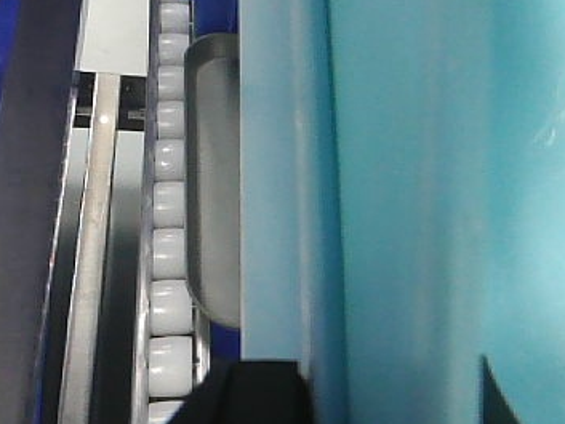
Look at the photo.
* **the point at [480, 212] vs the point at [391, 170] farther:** the point at [480, 212]
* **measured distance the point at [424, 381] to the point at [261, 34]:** 130 millimeters
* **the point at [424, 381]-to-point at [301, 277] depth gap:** 37 millimeters
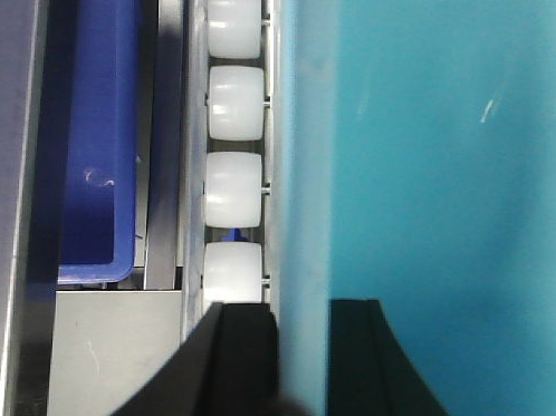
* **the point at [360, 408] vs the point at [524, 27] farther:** the point at [524, 27]
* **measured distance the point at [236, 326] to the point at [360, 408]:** 32 millimeters
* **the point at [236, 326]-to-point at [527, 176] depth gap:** 109 millimeters
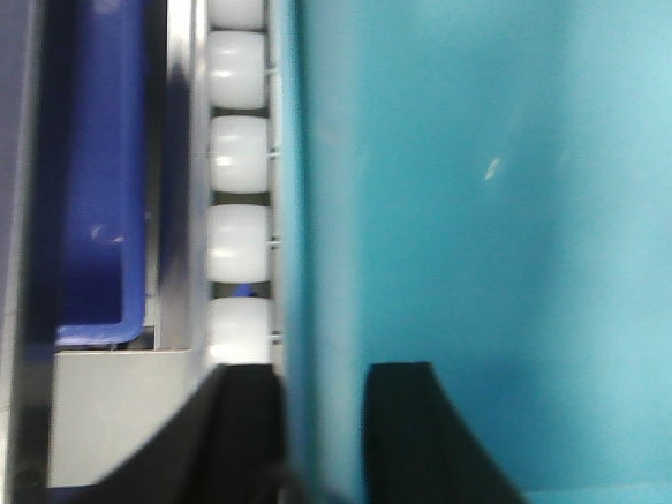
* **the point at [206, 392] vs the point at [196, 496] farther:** the point at [206, 392]
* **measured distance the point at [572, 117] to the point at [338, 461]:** 142 millimeters
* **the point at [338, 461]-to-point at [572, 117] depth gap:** 75 millimeters
